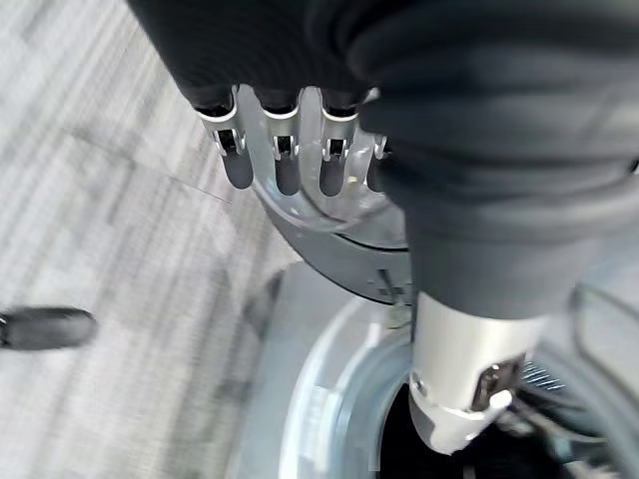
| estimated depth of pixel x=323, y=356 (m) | 0.48 |
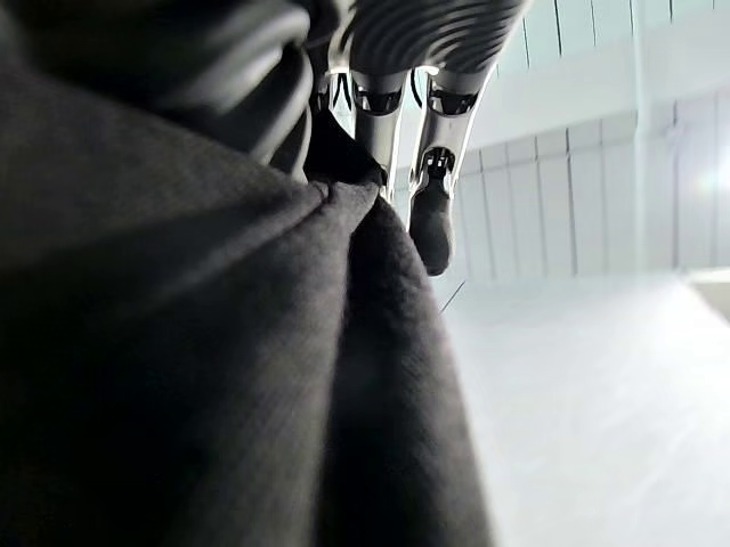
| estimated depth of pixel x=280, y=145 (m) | 0.09 |
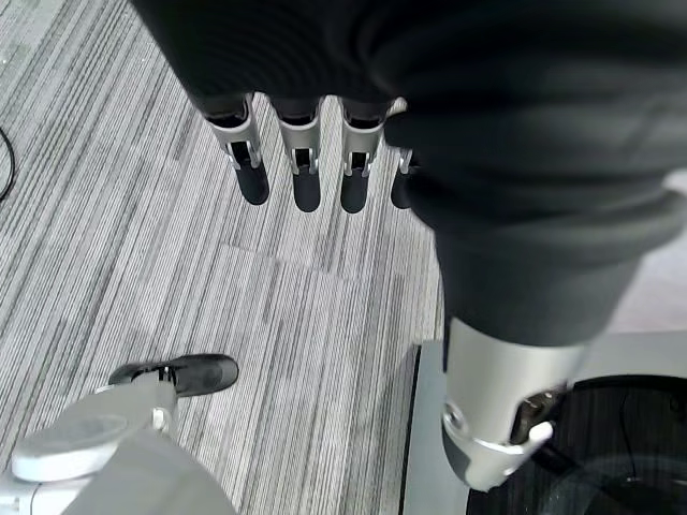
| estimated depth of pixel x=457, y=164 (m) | 0.06 |
